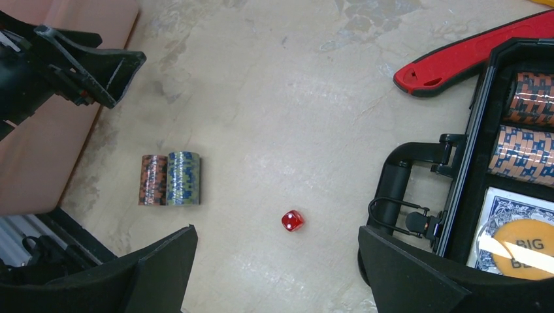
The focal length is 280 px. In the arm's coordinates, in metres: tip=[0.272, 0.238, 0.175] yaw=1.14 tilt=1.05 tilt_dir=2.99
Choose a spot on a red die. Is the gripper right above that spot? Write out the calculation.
Red die: pixel (293, 220)
Spot straight below the gripper: (346, 230)
Gap right in the picture ≈ -0.052 m
Gap up in the picture ≈ 0.011 m
Picture right, in the arm's axes = (cos(yaw), sin(yaw)) = (cos(1.14), sin(1.14)) = (0.418, 0.909)
Picture up, in the arm's axes = (-sin(yaw), cos(yaw)) = (-0.909, 0.418)
Move = gap right · picture right + gap up · picture up = -0.052 · (0.418, 0.909) + 0.011 · (-0.909, 0.418) = (-0.032, -0.043) m
Target = tip + move = (0.272, 0.238) + (-0.032, -0.043) = (0.240, 0.195) m
Length of the move = √((-0.032)² + (-0.043)²) = 0.054 m
Lined up (within 0.02 m)? 0.054 ≥ 0.02, so no
